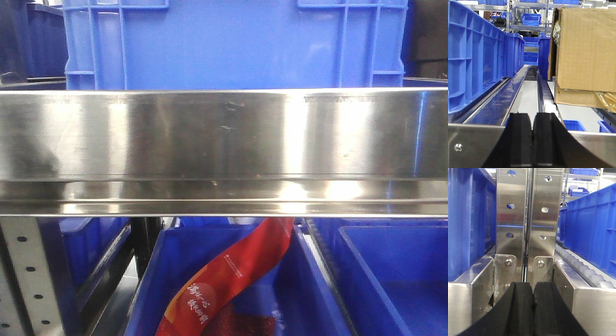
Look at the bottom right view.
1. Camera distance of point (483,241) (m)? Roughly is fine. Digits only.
0.34
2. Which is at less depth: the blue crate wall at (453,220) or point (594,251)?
blue crate wall at (453,220)
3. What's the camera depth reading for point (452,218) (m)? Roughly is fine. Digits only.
0.21
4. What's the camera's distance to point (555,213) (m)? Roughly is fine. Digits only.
0.28
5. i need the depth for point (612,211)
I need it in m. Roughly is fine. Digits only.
0.31
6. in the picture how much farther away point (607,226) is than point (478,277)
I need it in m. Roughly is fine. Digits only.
0.12
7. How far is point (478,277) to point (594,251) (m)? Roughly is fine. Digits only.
0.27
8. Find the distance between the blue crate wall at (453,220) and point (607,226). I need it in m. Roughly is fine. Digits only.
0.27
